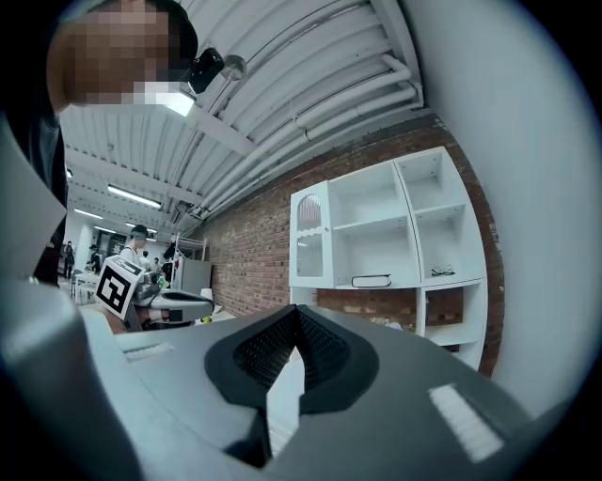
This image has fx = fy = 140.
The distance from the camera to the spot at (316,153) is one hundred thirty-nine centimetres.
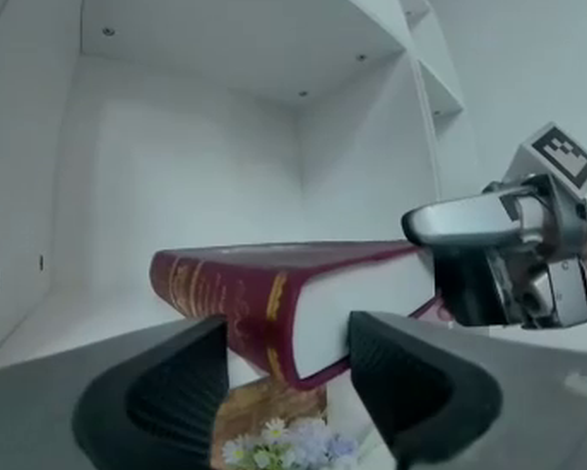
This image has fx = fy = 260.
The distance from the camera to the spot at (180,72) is thirty-one centimetres.
